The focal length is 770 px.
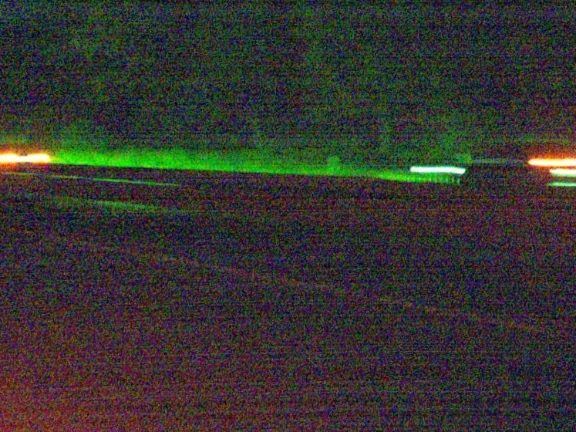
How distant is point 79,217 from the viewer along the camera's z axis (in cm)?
1441

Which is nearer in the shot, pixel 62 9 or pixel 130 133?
pixel 130 133

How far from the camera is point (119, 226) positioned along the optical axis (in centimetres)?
1246

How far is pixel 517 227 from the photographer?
666 cm

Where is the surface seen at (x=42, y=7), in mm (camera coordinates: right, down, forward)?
(-24741, -20956, 83520)

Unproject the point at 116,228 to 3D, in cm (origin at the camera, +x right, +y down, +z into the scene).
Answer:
(-253, 15, 1255)

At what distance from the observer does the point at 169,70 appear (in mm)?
63439

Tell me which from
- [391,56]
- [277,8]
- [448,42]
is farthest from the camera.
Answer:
[277,8]

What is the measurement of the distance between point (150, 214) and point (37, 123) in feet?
221

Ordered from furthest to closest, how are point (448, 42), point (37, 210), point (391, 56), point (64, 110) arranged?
point (64, 110)
point (448, 42)
point (391, 56)
point (37, 210)

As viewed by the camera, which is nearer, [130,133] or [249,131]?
[249,131]

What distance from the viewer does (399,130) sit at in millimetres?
54393

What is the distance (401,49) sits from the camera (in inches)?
1634

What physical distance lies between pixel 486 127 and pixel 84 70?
49070mm

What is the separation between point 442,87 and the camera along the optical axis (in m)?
47.3

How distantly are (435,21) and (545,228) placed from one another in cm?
3895

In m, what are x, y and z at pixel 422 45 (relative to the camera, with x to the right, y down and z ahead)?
(7.30, -9.03, 41.00)

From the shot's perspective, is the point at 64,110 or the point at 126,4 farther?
the point at 64,110

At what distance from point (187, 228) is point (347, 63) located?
114 ft

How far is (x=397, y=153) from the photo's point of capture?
43.7 meters

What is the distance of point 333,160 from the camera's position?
45.0 meters

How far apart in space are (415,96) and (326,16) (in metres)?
6.55

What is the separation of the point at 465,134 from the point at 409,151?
368 cm
